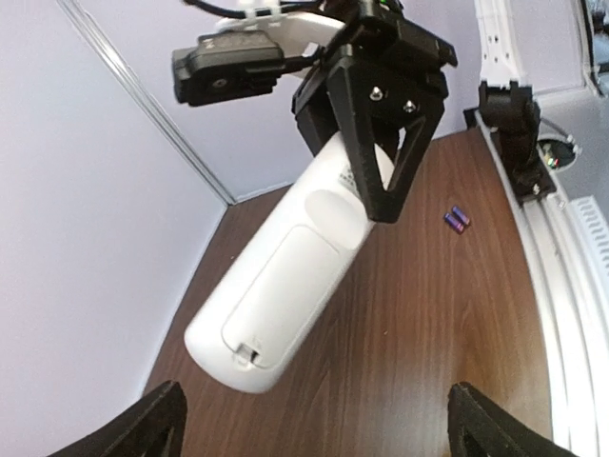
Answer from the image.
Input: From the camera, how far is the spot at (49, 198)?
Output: 508 millimetres
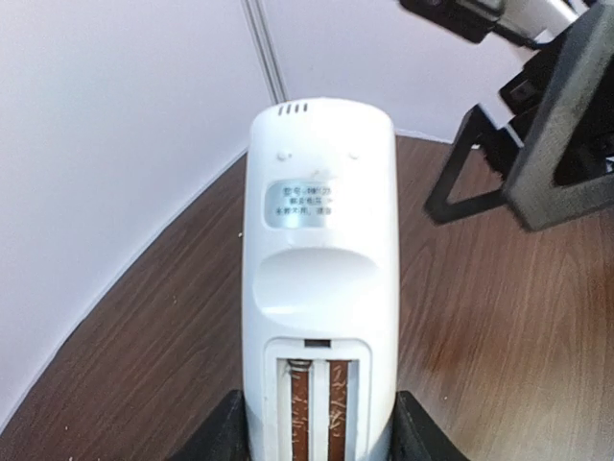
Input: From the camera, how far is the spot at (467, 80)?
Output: 486 millimetres
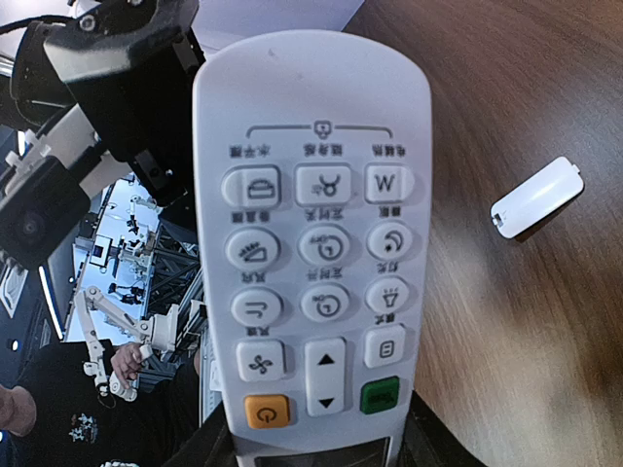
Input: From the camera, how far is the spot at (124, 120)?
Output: 125 millimetres
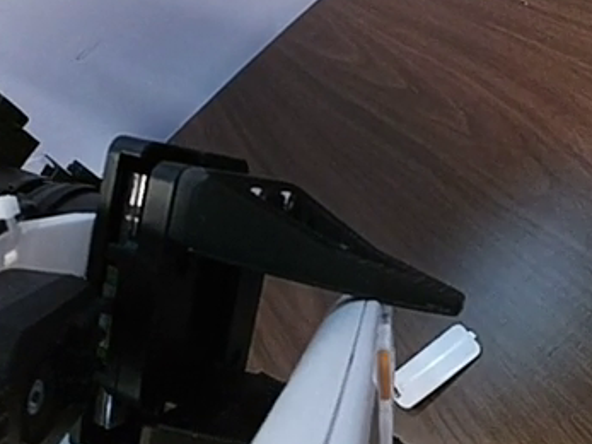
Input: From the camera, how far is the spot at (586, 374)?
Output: 287 millimetres
